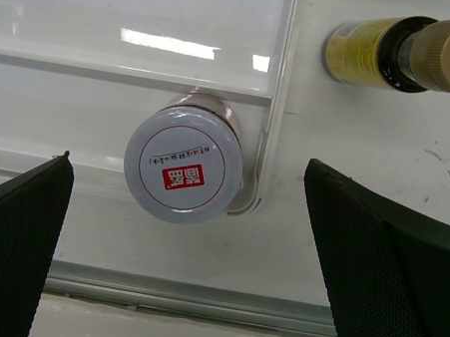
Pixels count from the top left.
the bottle @ column 410, row 54 depth along approach from the gripper tips: 4.4 cm
left or right from the fingertips to the bottle @ column 410, row 54: right
fingertip plane to the shallow white tray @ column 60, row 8: 16.5 cm
